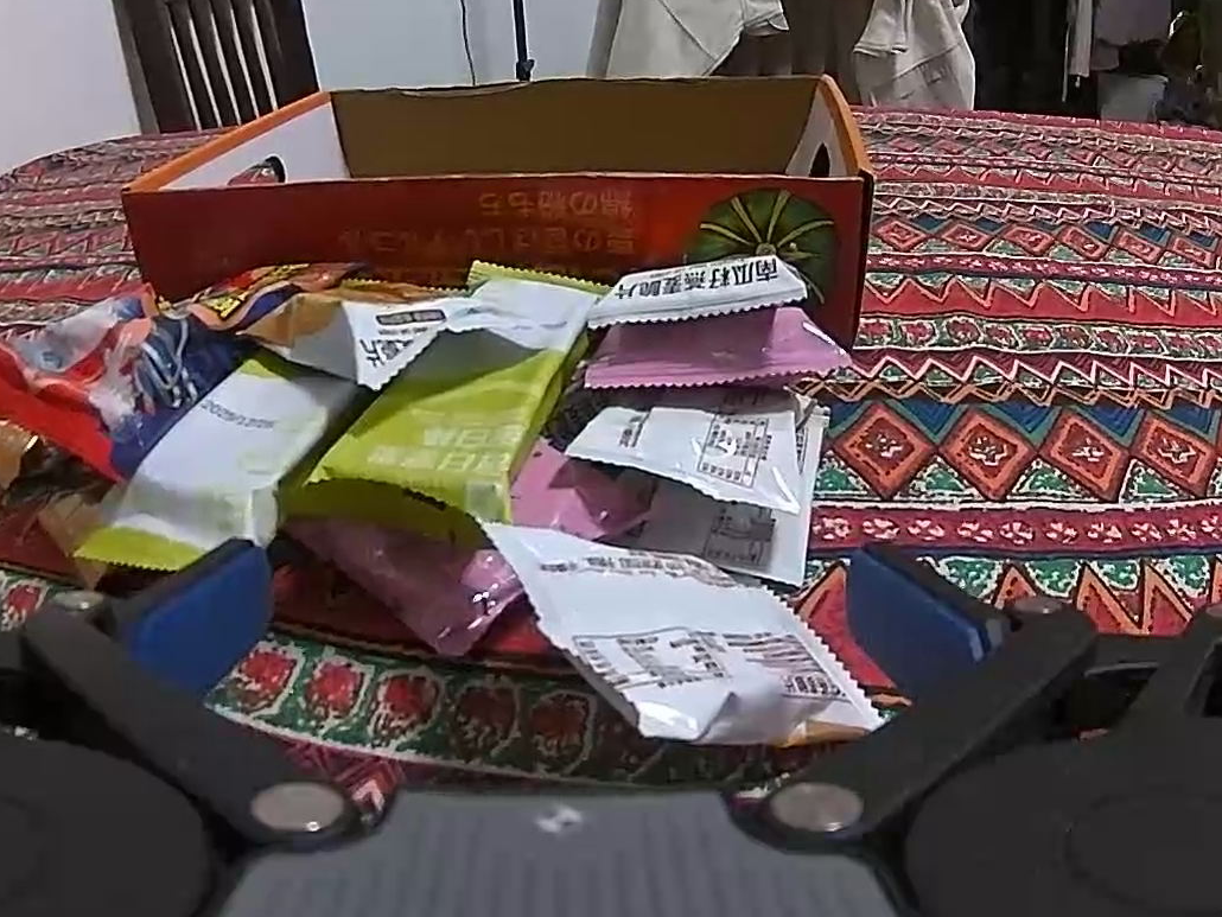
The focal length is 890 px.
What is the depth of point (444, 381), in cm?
23.9
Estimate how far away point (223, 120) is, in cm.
111.4
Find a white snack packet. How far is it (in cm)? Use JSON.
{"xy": [726, 445], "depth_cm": 23.7}
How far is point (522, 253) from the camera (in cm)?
34.1
